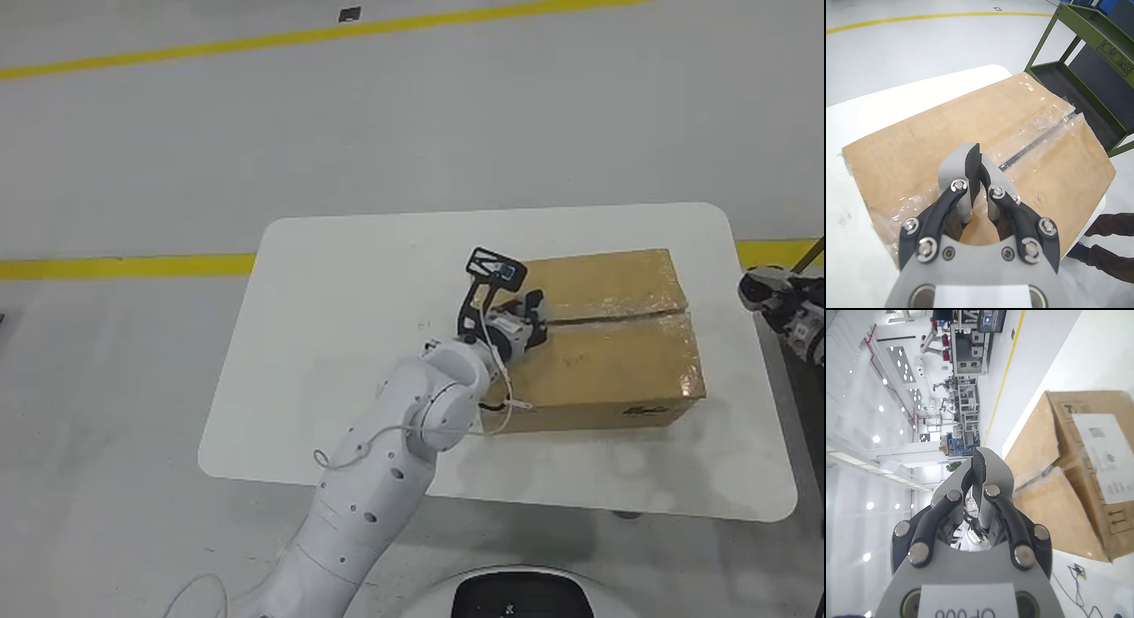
camera-to-spot at (x=926, y=176) distance: 14.9 cm
the green cart at (x=1104, y=72) z distance from camera: 93.7 cm
depth of the cardboard at (x=914, y=140): 16.4 cm
viewer distance to the spot at (x=832, y=69): 105.1 cm
the spot at (x=959, y=86) camera depth: 43.1 cm
